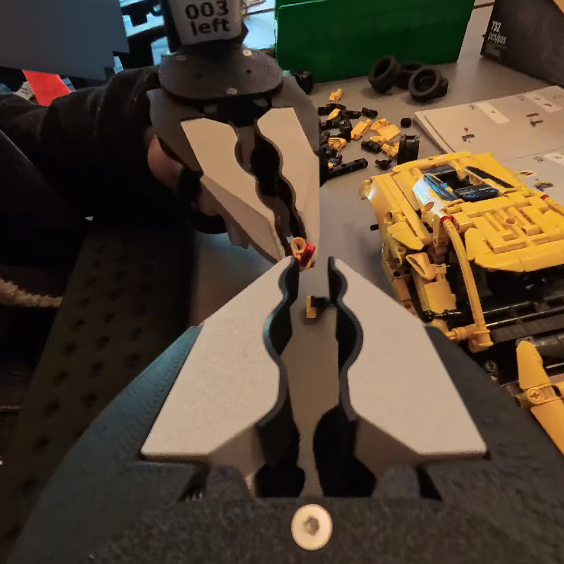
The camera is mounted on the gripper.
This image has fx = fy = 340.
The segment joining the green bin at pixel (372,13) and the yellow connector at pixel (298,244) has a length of 49 cm.
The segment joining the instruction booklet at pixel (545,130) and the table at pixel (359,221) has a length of 25 cm.
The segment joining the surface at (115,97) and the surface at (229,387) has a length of 29 cm.
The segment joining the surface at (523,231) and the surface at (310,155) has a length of 13 cm.
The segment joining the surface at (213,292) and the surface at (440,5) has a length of 51 cm.
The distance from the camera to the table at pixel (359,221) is 31 cm.
